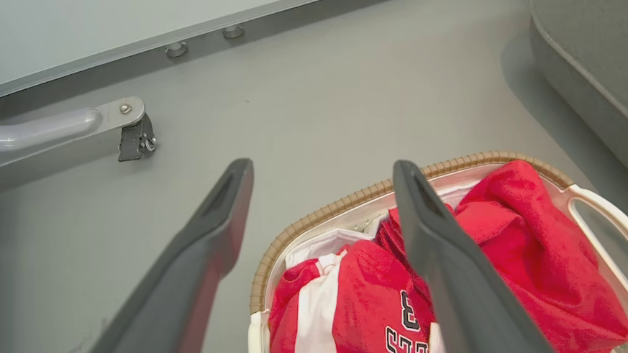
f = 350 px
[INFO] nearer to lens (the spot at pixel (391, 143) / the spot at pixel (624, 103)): spot at pixel (624, 103)
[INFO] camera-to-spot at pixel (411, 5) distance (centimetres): 64
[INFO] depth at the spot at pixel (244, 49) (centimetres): 61
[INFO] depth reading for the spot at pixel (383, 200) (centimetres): 32
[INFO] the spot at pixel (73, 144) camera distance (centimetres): 52
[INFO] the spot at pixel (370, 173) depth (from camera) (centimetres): 48
